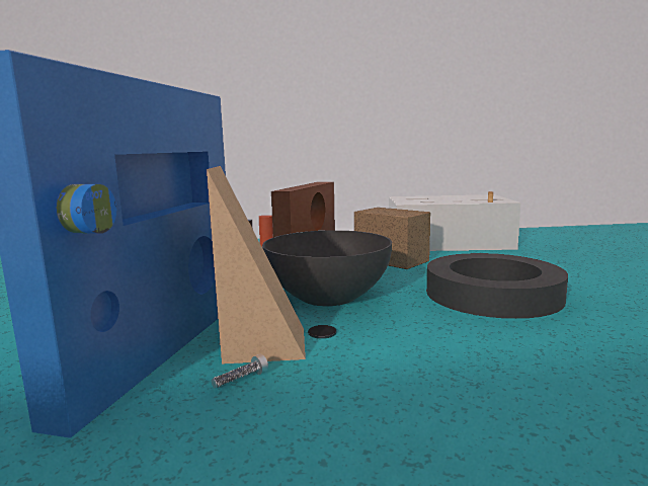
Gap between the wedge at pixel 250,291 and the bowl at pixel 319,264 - 0.025 m
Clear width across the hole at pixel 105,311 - 0.021 m
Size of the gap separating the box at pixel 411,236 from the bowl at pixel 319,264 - 0.062 m
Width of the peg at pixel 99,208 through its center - 0.023 m
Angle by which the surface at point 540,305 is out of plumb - 0°
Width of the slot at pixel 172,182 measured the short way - 0.038 m
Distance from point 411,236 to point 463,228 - 0.112 m
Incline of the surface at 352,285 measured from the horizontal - 59°
